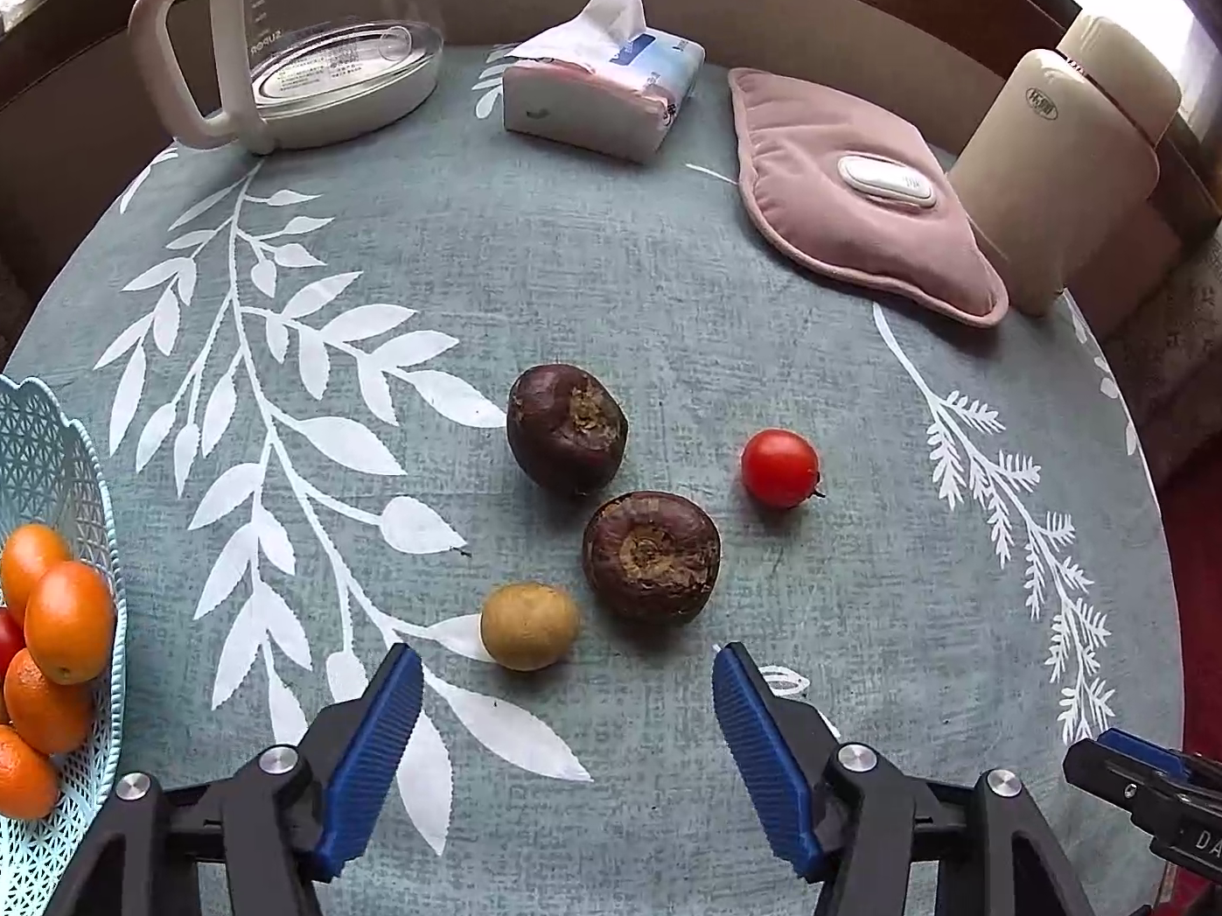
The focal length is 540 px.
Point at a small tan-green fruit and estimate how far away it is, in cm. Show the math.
Location: (528, 626)
Endpoints: (479, 627), (580, 627)
Apparent span = 580 - 479 = 101 px
True span ≈ 2.8 cm
Depth = focal length * true span / apparent span = 540 * 2.8 / 101 = 15.0 cm
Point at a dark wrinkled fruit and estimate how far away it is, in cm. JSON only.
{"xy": [651, 554], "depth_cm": 15.5}
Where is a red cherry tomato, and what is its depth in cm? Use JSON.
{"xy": [780, 466], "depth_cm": 16.9}
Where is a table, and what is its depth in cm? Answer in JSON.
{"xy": [658, 294], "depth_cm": 21.2}
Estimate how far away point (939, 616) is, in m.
0.174
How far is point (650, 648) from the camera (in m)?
0.165
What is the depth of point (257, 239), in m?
0.212
